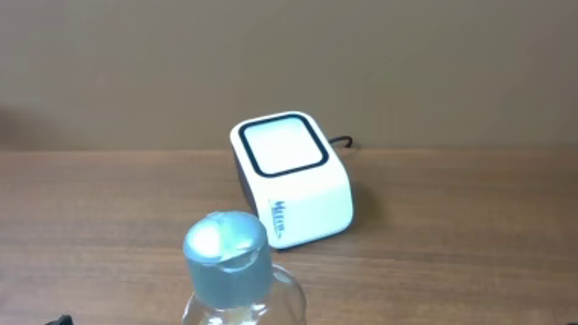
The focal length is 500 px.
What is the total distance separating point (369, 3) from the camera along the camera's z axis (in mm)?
554

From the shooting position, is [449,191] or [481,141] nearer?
[449,191]

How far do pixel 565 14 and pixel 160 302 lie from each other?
0.49 m

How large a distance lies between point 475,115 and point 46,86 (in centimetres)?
58.1

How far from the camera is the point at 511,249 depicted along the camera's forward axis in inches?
16.22

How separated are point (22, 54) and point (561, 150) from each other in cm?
71.3

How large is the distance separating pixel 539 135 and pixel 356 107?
0.22 metres

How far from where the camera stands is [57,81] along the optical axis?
27.75 inches

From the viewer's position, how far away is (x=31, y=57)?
0.70m

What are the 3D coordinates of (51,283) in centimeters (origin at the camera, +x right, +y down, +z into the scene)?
(-21.1, 10.8, 45.2)

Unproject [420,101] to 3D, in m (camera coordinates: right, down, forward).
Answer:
(0.160, -0.074, 0.592)

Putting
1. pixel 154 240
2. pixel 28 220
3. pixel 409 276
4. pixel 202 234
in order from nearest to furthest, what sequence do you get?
pixel 202 234, pixel 409 276, pixel 154 240, pixel 28 220

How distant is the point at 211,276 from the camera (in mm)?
177

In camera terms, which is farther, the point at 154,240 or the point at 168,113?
the point at 168,113

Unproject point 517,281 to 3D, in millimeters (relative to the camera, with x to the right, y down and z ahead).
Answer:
(179, 93, 374)

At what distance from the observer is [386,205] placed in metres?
0.50

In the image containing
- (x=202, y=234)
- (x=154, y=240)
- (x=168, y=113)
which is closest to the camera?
(x=202, y=234)

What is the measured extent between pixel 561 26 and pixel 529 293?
1.019ft

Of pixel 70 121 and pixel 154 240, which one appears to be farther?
pixel 70 121

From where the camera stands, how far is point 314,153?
473mm

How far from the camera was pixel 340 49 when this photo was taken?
0.59 meters

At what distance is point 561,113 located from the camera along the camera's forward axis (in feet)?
1.83

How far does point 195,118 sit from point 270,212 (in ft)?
0.93
